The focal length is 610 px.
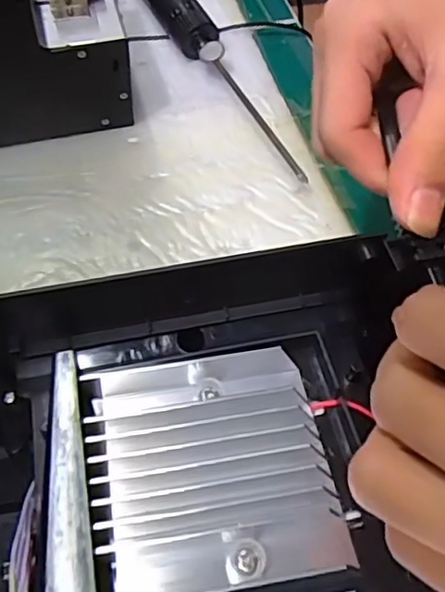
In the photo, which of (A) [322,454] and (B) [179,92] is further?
(B) [179,92]

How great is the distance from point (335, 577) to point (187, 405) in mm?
67

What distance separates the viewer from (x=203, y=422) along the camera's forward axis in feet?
0.71

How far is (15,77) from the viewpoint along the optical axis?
0.36 m

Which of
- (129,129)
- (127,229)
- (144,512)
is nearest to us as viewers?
(144,512)

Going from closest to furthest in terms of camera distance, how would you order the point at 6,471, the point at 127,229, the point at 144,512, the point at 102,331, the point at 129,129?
the point at 144,512
the point at 102,331
the point at 6,471
the point at 127,229
the point at 129,129

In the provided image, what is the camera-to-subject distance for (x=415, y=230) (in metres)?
0.20

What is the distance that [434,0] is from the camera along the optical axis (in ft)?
0.67

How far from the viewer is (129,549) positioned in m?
0.19

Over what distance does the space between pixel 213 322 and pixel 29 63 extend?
231mm

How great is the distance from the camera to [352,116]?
212 mm

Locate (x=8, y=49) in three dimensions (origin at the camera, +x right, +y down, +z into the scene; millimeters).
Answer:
(-130, -150, 345)

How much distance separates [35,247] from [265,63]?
24.0cm

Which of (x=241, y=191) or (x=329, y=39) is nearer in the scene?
(x=329, y=39)

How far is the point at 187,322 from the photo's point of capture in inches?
9.16

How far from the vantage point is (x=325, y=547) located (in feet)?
0.65

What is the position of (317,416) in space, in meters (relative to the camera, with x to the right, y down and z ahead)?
(0.032, 0.041, 0.222)

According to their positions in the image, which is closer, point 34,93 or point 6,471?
point 6,471

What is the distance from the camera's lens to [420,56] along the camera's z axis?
0.21 m

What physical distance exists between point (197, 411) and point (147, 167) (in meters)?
0.23

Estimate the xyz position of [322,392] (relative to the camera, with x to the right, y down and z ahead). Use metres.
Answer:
(0.034, 0.033, 0.225)

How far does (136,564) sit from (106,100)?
11.96 inches

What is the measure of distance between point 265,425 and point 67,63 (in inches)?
10.47
